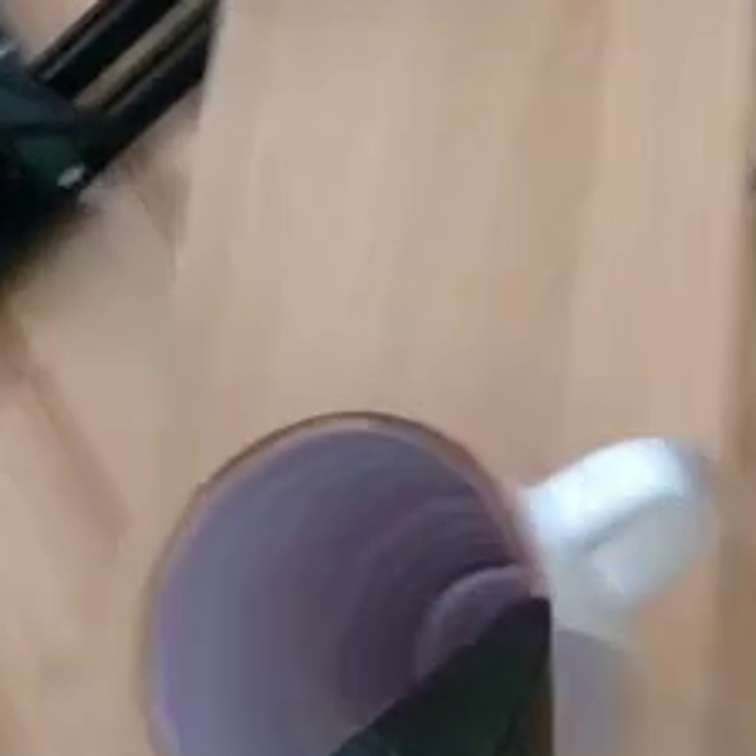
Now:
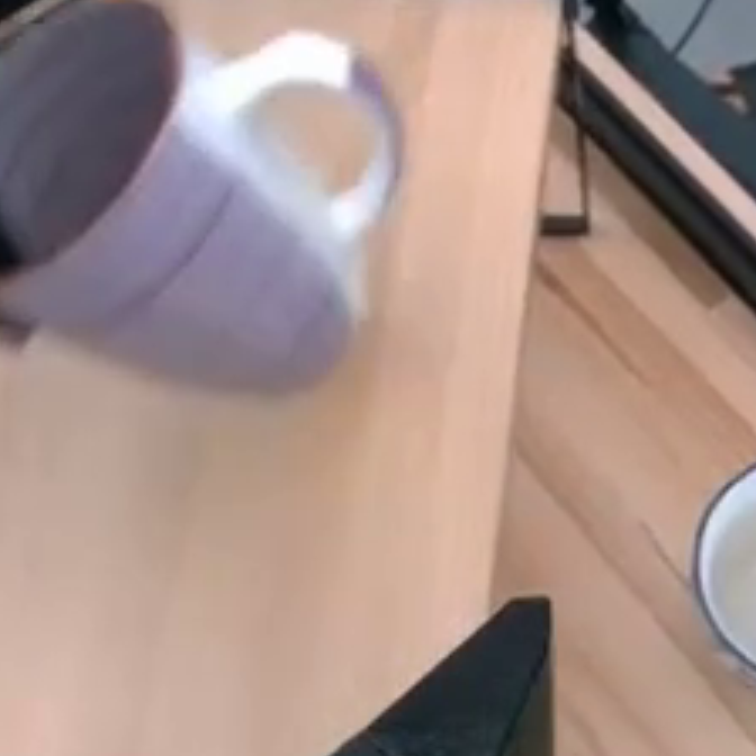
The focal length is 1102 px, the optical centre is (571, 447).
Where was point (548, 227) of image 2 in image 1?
out of view
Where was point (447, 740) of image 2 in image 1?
on the gripper
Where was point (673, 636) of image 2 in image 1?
out of view
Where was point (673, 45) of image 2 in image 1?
out of view
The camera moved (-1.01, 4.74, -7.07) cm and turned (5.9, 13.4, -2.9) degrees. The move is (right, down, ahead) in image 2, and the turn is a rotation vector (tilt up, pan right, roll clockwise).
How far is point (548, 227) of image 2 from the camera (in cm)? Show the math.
Same point in image 1: out of view, so can't triangulate
Estimated depth ≈ 56.0 cm
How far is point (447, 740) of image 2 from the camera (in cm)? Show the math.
Same point in image 1: it moves with the camera, so can't triangulate
Estimated depth ≈ 7.4 cm
